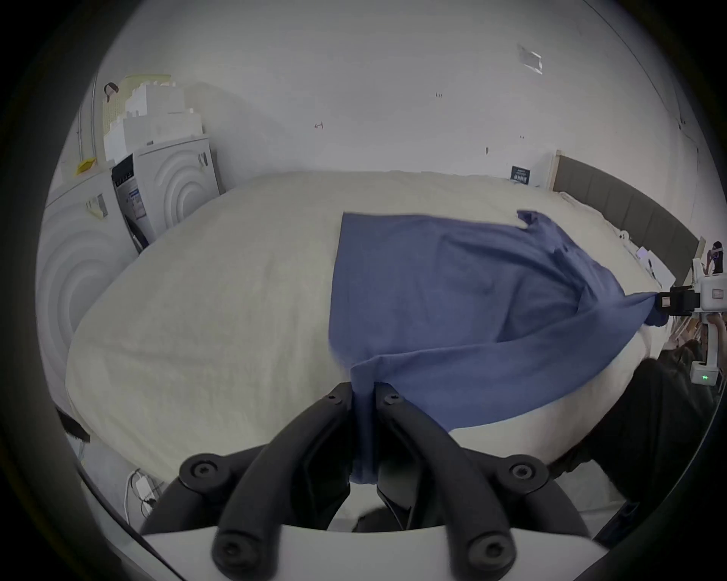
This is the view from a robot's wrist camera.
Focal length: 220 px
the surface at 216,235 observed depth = 41.2 centimetres.
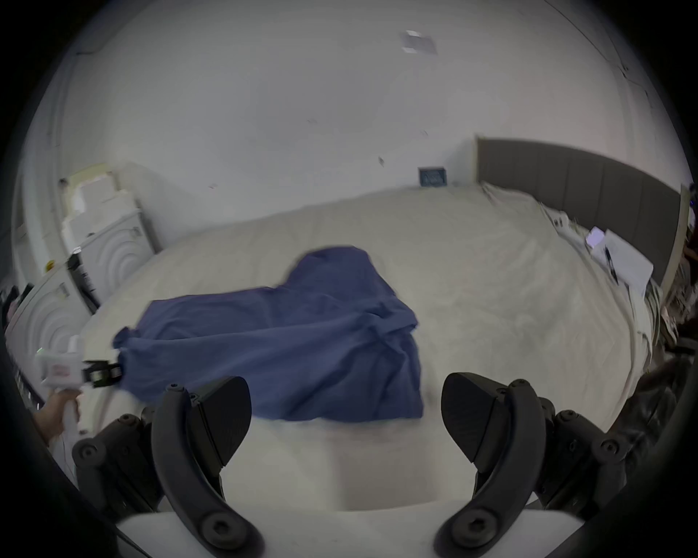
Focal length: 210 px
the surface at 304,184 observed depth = 105.0 centimetres.
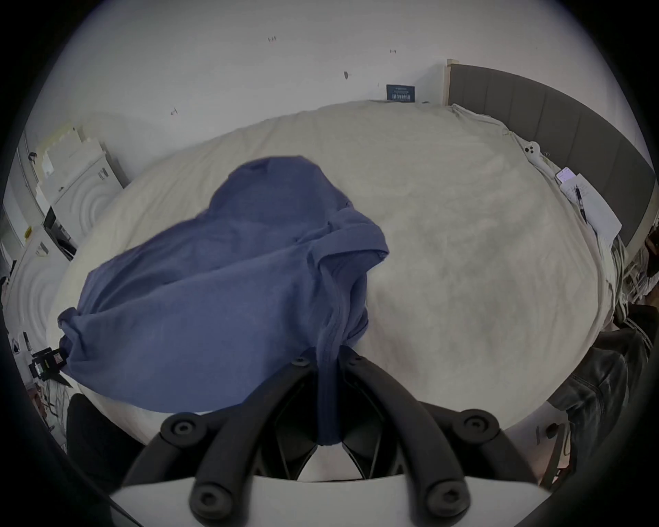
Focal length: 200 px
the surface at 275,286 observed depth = 16.8 centimetres.
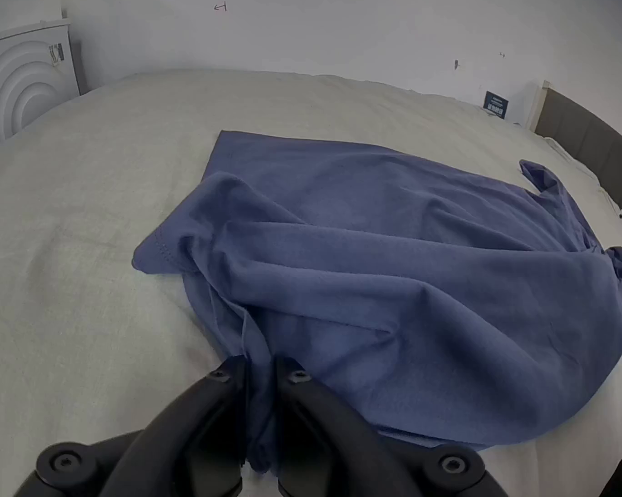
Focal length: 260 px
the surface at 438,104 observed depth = 69.2 centimetres.
